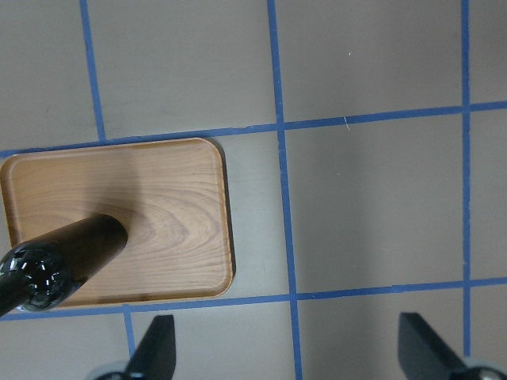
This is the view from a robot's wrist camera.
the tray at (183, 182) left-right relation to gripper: left
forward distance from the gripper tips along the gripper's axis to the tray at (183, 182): 14 inches
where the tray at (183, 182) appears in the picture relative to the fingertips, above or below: above
